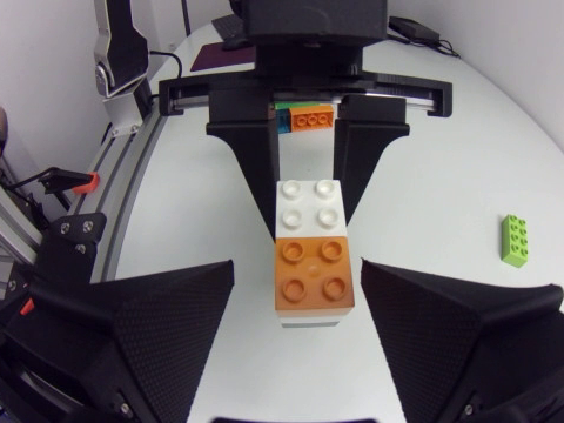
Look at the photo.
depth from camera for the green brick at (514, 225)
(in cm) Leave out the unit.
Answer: 25.0
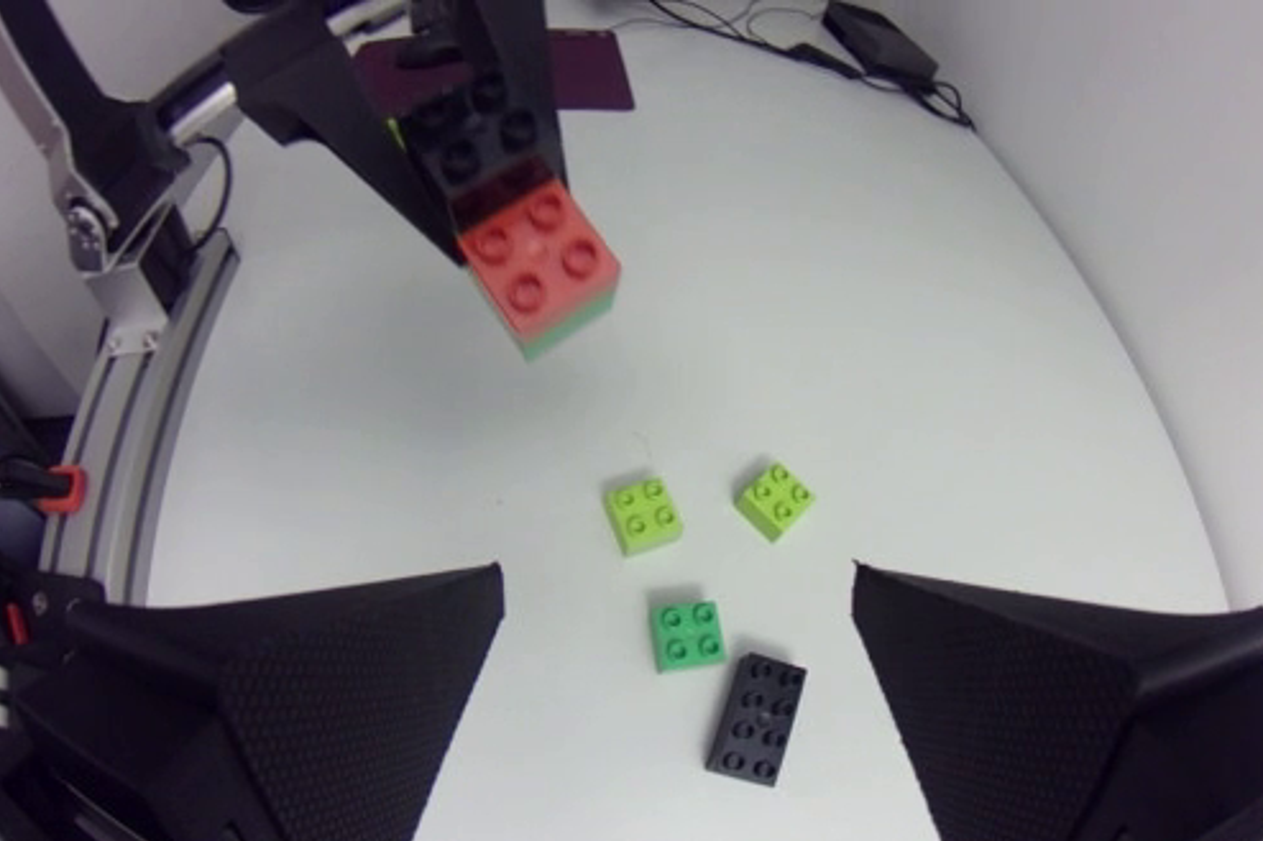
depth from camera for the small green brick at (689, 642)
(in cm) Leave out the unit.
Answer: 26.6
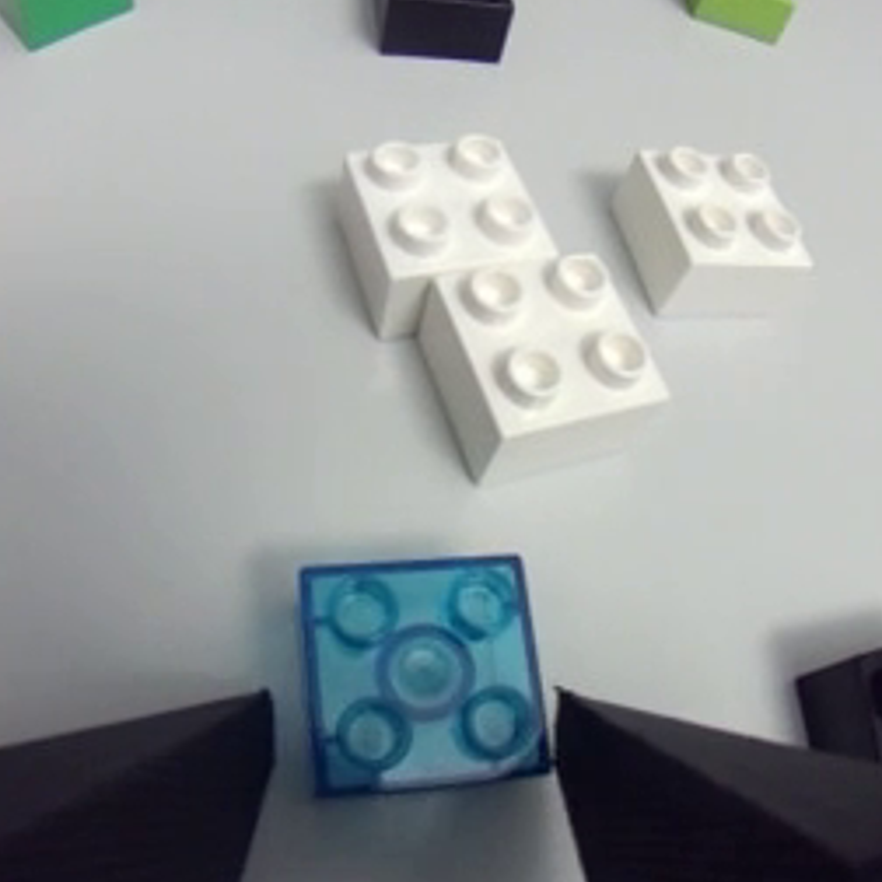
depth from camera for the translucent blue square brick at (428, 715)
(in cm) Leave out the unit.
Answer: 10.0
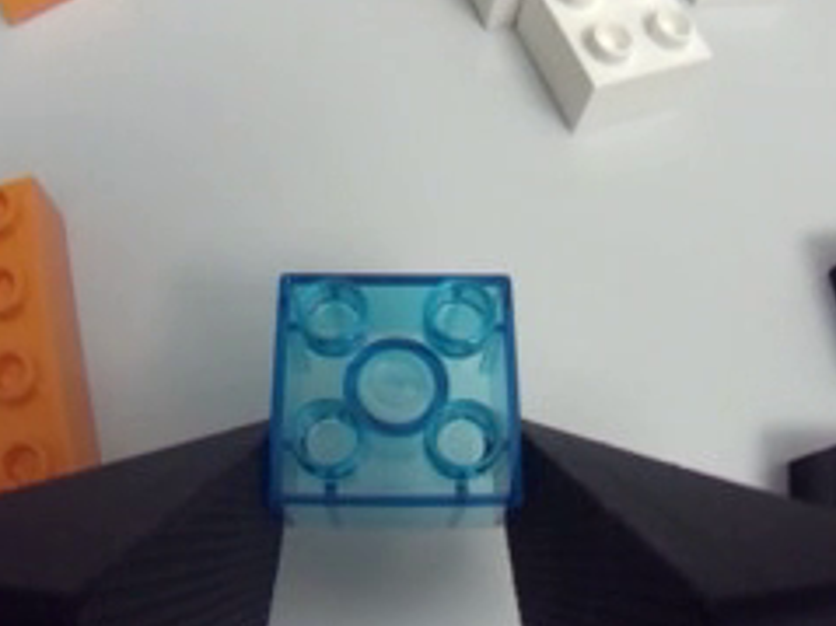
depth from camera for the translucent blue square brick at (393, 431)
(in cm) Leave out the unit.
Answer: 10.3
